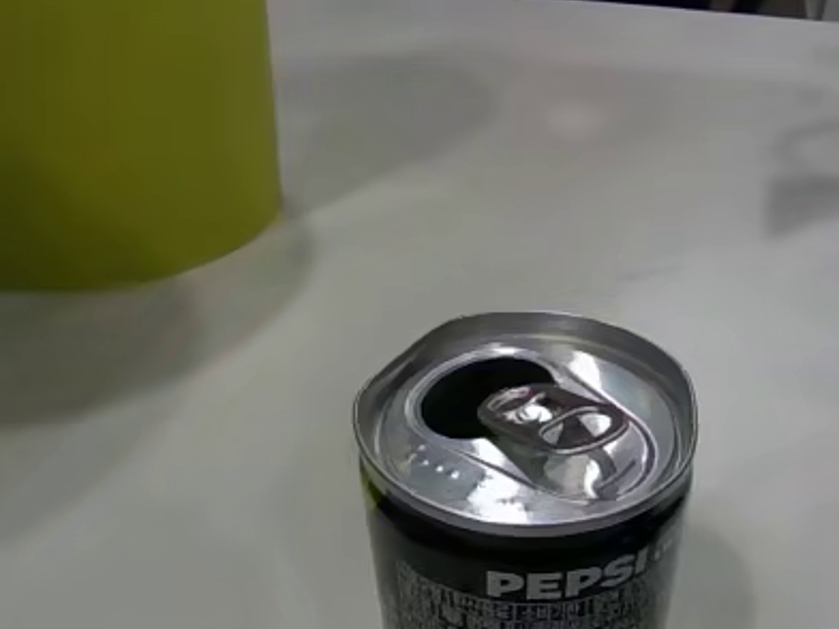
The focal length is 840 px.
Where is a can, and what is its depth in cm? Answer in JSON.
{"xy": [525, 520], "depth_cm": 11.2}
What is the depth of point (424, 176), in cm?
45.2
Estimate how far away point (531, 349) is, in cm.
14.2
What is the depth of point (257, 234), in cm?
39.7
